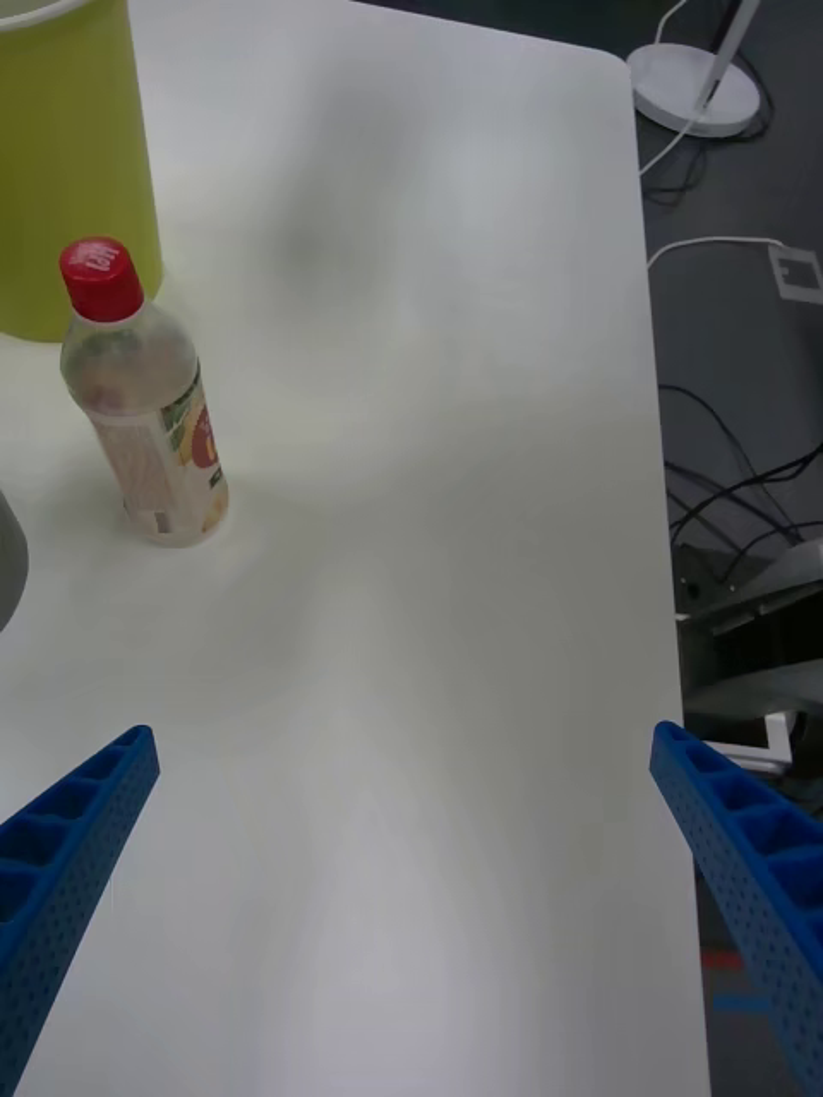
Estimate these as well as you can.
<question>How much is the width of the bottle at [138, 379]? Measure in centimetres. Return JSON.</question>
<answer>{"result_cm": 6.1}</answer>
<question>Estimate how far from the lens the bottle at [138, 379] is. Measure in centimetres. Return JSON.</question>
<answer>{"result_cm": 33.1}</answer>
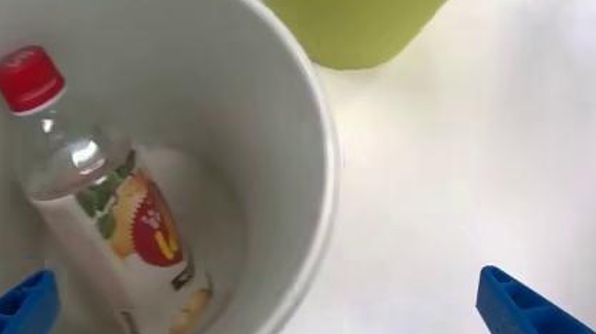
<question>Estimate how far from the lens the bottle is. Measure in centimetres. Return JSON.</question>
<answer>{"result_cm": 30.9}</answer>
